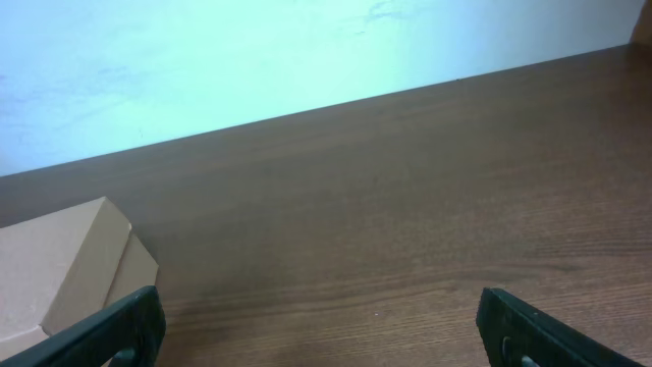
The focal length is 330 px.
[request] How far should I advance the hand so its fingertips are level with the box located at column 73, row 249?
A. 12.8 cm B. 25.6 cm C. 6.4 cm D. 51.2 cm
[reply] A
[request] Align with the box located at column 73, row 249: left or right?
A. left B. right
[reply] A
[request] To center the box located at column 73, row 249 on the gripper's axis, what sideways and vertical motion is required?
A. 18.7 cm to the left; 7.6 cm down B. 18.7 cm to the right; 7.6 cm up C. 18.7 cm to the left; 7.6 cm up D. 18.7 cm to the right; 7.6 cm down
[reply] A
